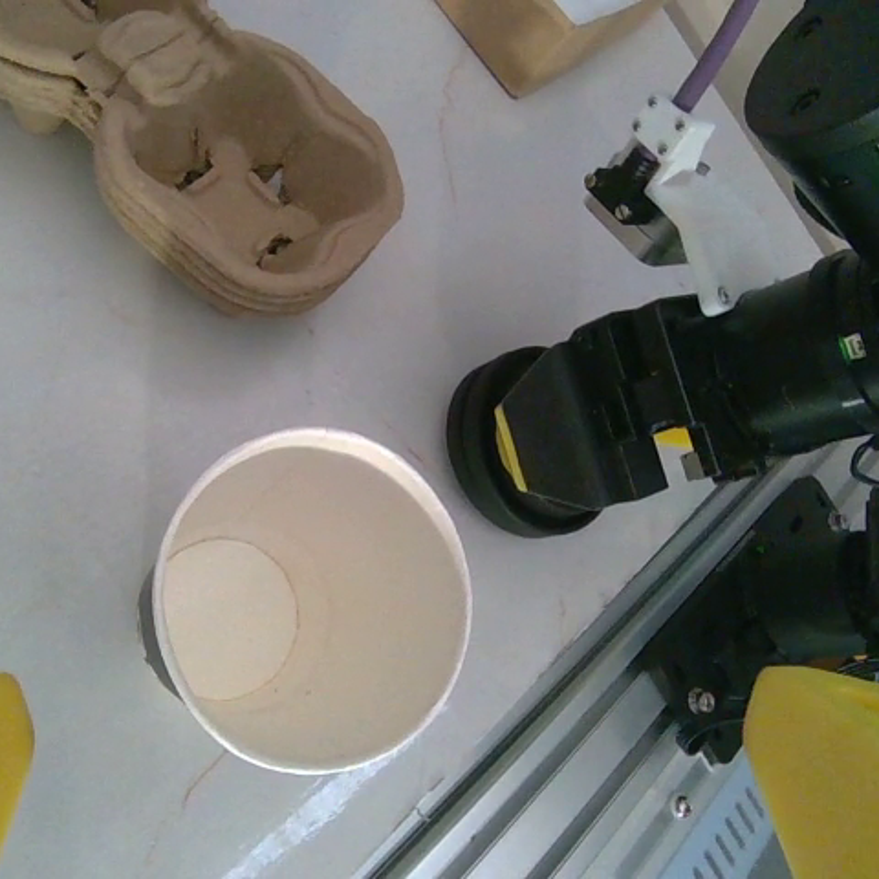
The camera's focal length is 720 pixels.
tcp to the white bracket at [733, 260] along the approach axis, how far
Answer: 18.1 cm
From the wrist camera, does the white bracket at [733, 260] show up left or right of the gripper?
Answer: Right
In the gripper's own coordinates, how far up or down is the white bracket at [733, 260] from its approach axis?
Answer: Up by 2.0 cm
